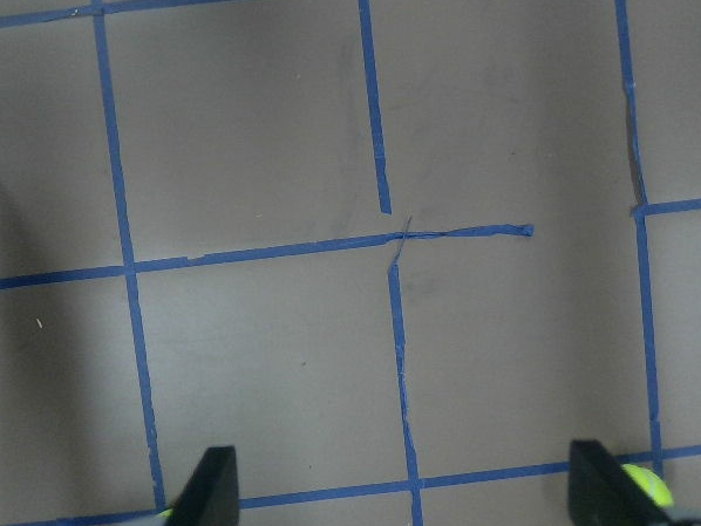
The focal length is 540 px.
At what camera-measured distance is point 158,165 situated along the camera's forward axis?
0.505 meters

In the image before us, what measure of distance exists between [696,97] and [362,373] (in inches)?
15.95

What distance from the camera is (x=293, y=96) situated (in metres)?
0.501

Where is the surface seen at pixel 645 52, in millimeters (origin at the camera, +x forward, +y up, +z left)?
(498, 196, -273)

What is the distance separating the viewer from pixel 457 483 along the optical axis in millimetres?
522

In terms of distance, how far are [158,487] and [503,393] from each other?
34.1 cm

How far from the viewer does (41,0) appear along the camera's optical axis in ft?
1.627

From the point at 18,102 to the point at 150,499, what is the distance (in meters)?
0.392

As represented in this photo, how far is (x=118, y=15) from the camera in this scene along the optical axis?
1.630 feet

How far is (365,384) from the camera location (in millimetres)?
517

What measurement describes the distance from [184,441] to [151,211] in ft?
0.719

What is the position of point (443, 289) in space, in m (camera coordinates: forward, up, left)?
(0.511, -0.025, -0.088)

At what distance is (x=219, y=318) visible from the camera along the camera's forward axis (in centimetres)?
51.3

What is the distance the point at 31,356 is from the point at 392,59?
1.434 ft

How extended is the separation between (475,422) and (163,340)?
305mm

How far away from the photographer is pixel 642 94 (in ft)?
1.641

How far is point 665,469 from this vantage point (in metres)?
0.521

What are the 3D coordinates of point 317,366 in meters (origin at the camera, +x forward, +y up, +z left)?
(0.515, -0.097, 0.032)
